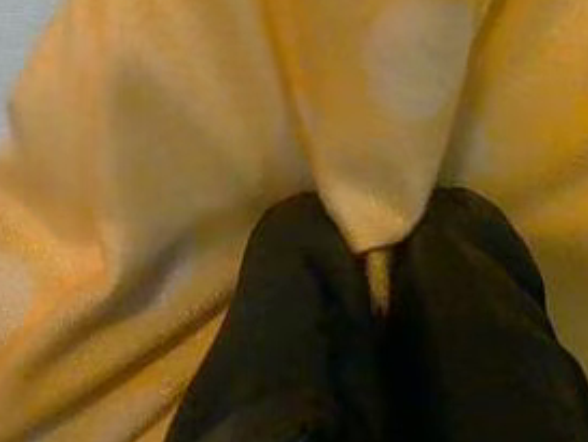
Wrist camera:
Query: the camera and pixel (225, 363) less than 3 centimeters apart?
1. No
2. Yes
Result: 1. No
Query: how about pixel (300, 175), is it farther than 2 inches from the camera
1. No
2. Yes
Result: 2. Yes
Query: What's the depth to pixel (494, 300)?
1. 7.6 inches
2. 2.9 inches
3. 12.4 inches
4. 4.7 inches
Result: 2. 2.9 inches
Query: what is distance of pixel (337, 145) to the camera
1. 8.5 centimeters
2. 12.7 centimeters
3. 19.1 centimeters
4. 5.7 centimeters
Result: 1. 8.5 centimeters
